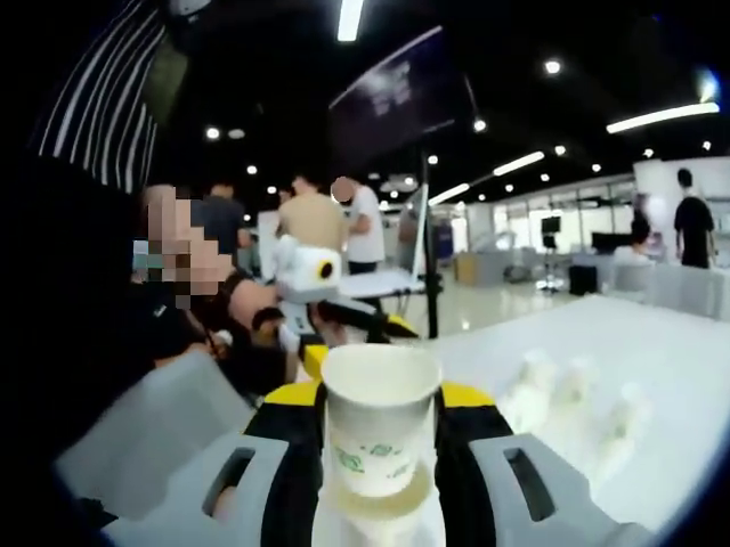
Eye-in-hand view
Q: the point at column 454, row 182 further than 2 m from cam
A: yep
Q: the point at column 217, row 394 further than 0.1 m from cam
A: yep
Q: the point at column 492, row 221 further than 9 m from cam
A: nope
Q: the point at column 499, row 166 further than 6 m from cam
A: nope
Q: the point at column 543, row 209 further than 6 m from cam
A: nope
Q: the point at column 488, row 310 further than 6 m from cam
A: nope
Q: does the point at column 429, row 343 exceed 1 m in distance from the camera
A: nope
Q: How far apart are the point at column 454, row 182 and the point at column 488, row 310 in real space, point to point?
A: roughly 3.23 m
